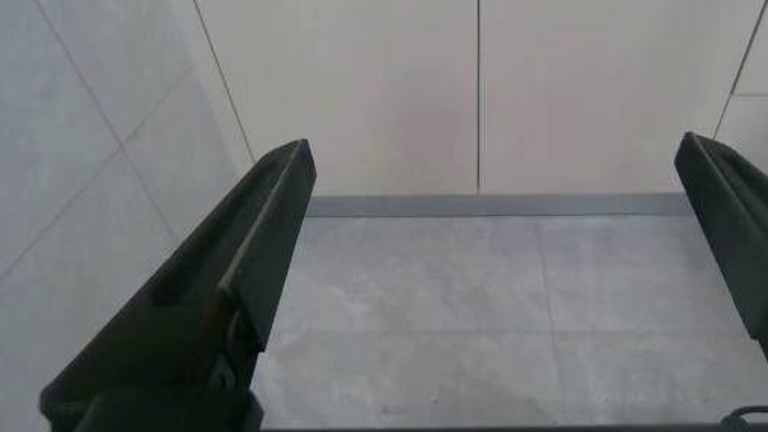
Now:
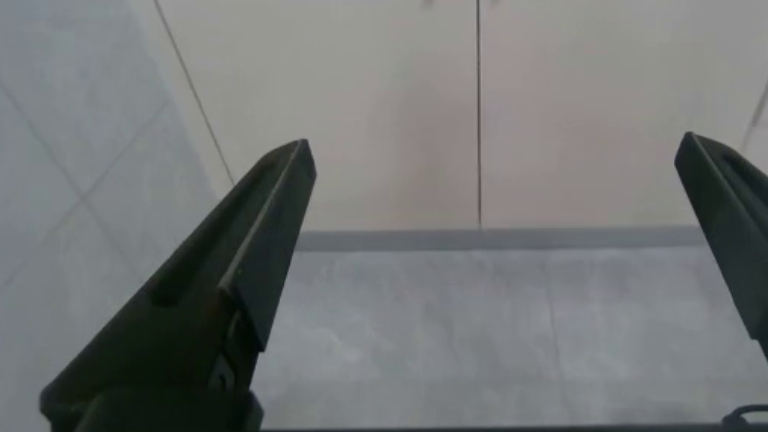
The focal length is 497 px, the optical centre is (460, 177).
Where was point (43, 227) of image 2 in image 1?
[87, 168]
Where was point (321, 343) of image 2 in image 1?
[328, 298]
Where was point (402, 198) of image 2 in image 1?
[406, 163]
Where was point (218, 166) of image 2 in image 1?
[235, 131]
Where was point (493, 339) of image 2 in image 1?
[489, 295]
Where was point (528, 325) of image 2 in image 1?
[522, 284]
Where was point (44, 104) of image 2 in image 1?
[89, 59]
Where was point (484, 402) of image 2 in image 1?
[480, 350]
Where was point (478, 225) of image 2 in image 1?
[476, 189]
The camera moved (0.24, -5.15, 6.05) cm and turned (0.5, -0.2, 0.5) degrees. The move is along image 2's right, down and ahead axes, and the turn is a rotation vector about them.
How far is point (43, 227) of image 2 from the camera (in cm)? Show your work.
Same point in image 1: (87, 168)
Lens distortion: small
With the camera's turn undone = (87, 168) rotated by (-0.5, 0.2, -0.5) degrees = (90, 176)
Parallax in y = 176 - 227 = -51 px
Pixels from centre = 176 - 177 = -1 px
Depth = (focal length · move down - pixels from centre · move ahead) / parallax = (497 · (-5.15) - (-1) · 6.05) / (-51) = (-2559.55 - (-6.05)) / (-51) = -2553.5 / (-51) = 50.1 cm
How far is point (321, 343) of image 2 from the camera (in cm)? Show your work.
Same point in image 1: (328, 298)
Lens distortion: small
With the camera's turn undone = (328, 298) rotated by (-0.5, 0.2, -0.5) degrees = (331, 304)
Parallax in y = 304 - 343 = -39 px
Pixels from centre = 304 - 177 = 127 px
Depth = (focal length · move down - pixels from centre · move ahead) / parallax = (497 · (-5.15) - 127 · 6.05) / (-39) = (-2559.55 - 768.35) / (-39) = -3327.9 / (-39) = 85.3 cm
